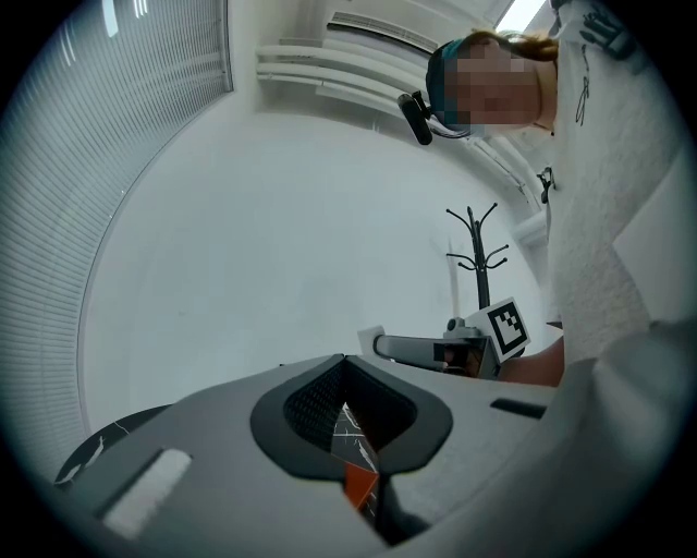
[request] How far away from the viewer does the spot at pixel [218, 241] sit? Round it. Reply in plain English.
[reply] From where the picture was taken, the spot at pixel [218, 241] is about 65 cm away.
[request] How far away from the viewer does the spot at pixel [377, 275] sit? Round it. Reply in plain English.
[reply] From where the picture was taken, the spot at pixel [377, 275] is about 78 cm away.
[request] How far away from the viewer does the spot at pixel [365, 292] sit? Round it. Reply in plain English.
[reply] From where the picture was taken, the spot at pixel [365, 292] is about 75 cm away.
